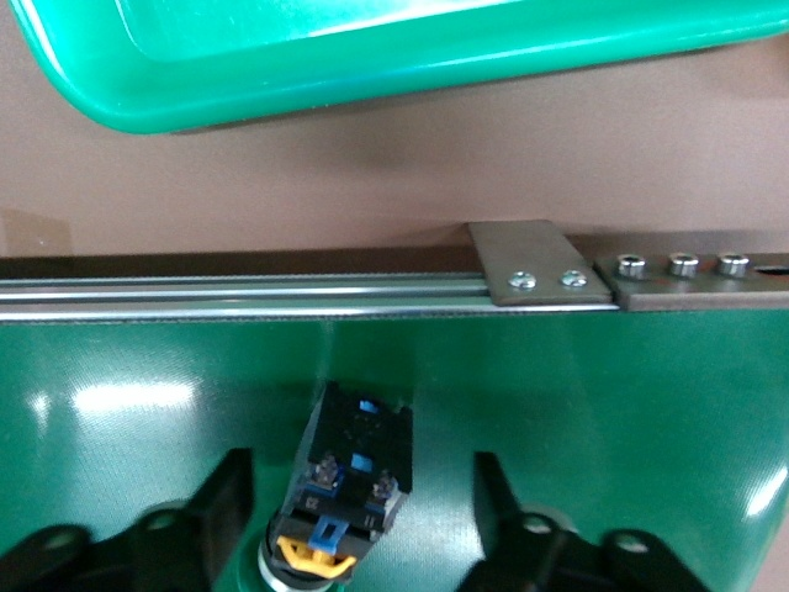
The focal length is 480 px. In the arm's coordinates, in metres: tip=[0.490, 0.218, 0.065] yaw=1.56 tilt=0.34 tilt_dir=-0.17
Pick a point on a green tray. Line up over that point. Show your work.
Green tray: pixel (146, 67)
Going straight down, the gripper lands at: (366, 471)
Error right in the picture ≈ -0.080 m
Error up in the picture ≈ 0.126 m
Picture right, in the arm's axes = (cos(yaw), sin(yaw)) = (cos(1.56), sin(1.56)) = (0.011, 1.000)
Picture up, in the arm's axes = (-sin(yaw), cos(yaw)) = (-1.000, 0.011)
Move = error right · picture right + error up · picture up = -0.080 · (0.011, 1.000) + 0.126 · (-1.000, 0.011) = (-0.127, -0.079) m
Goal = tip + move = (0.490, 0.218) + (-0.127, -0.079) = (0.363, 0.139) m
Length of the move = √((-0.127)² + (-0.079)²) = 0.150 m
Lined up before moving (within 0.02 m)? 0.150 ≥ 0.02, so no
